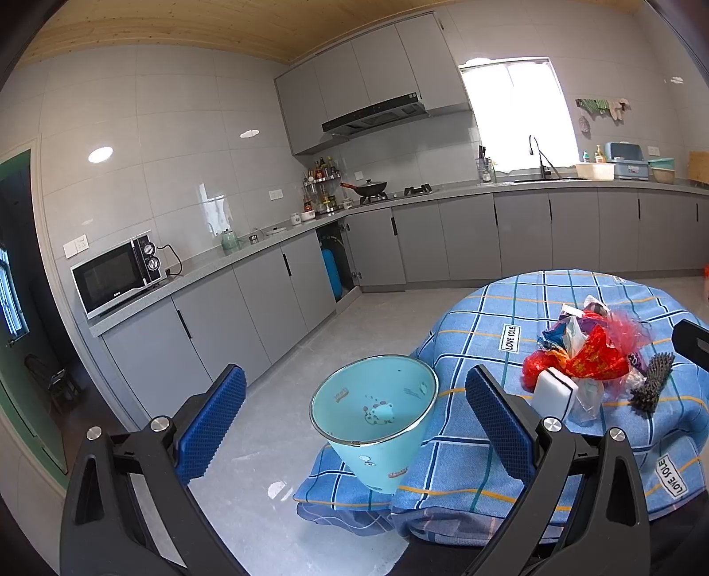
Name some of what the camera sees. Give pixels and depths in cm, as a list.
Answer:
- light blue bin (377,417): 58.0 cm

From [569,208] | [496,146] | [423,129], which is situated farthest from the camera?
[423,129]

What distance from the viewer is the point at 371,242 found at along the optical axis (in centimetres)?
236.5

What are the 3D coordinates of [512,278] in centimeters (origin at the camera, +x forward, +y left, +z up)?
(67.5, -43.7, 3.5)

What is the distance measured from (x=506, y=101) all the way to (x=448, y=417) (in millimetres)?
2727

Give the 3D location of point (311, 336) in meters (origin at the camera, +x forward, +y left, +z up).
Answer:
(2.044, 0.331, -0.346)

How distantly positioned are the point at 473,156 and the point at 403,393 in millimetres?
2394

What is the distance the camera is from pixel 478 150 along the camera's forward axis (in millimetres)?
2102

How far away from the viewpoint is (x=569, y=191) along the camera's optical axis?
1436 millimetres

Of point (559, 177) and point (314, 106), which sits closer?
point (559, 177)

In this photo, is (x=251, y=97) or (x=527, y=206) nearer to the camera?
(x=527, y=206)

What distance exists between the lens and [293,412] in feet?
4.245

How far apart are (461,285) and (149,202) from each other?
8.061ft

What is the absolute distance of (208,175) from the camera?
1.780 metres

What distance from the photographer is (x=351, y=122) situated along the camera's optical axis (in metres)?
2.082

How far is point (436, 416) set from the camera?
37.0 cm

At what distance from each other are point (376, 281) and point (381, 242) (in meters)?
0.384

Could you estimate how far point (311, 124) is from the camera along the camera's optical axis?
2.358 metres
